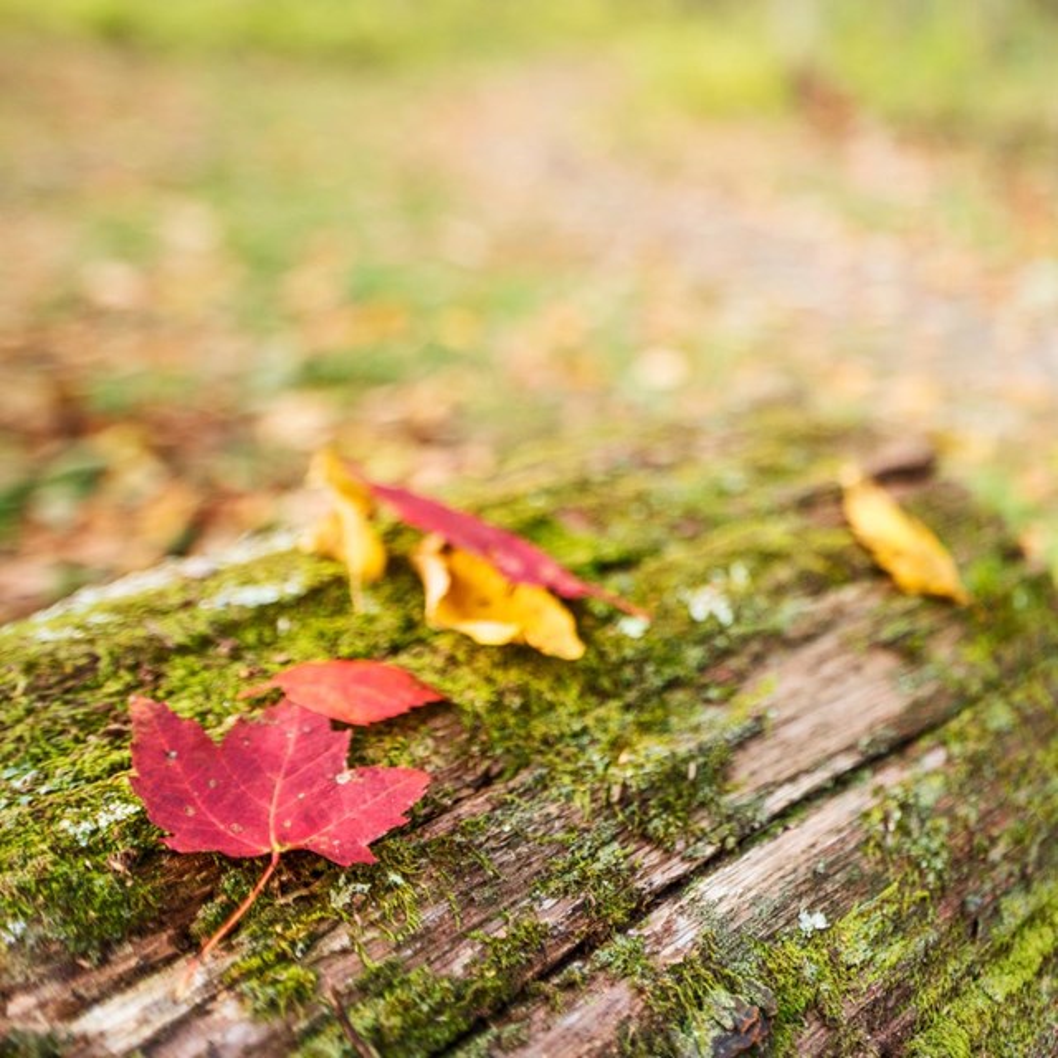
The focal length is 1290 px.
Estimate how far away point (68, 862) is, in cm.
28.5
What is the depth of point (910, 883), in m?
0.332
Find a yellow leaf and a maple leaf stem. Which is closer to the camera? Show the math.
Yellow leaf: at (491, 602), depth ≈ 35.0 cm
Maple leaf stem: at (235, 915), depth ≈ 28.2 cm
Depths: 28.2 < 35.0
Closer: maple leaf stem
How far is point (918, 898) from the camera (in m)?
0.330
